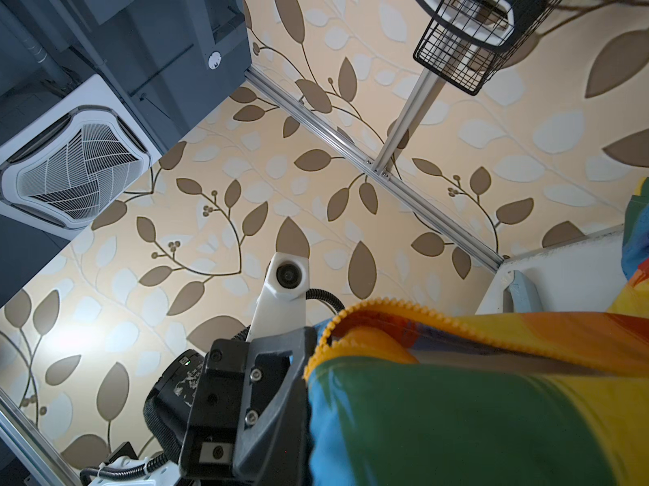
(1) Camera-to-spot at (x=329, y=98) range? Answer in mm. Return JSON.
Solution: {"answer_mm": 754}
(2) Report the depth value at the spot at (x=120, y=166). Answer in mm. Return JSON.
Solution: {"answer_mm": 1964}
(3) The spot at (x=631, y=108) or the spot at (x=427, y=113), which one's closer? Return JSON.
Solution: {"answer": "spot at (x=631, y=108)"}
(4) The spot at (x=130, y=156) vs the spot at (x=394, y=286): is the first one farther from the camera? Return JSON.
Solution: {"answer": true}
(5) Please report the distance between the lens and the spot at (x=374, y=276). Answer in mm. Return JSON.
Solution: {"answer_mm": 775}
